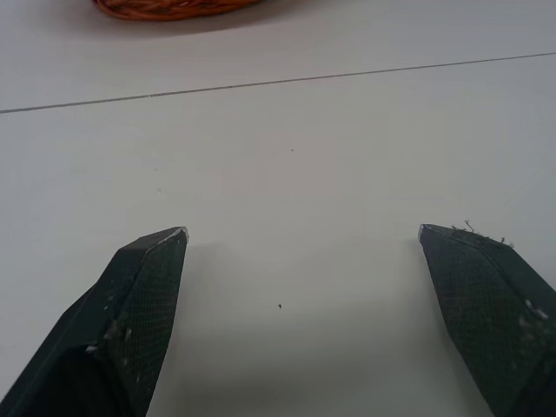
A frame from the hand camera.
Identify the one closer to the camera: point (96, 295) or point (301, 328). That's point (96, 295).
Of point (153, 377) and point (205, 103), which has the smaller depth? Should be point (153, 377).
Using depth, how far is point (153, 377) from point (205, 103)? Roughly 13.8cm in a straight line.
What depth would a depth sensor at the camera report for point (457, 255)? That's 8.1cm.
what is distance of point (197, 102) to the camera The camera is 17.6cm from point (197, 102).
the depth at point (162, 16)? It's roughly 26.0cm from the lens.
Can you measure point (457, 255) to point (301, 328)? Straight line: 4.5cm.
